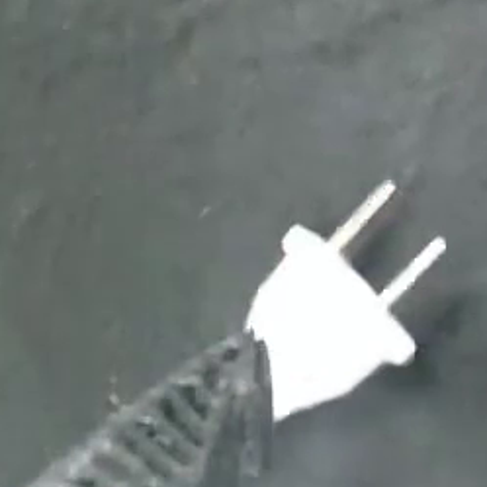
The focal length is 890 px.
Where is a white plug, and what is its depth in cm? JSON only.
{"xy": [327, 327], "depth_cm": 14.2}
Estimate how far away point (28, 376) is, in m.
0.153
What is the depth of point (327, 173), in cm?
14.4
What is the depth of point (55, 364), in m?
0.152
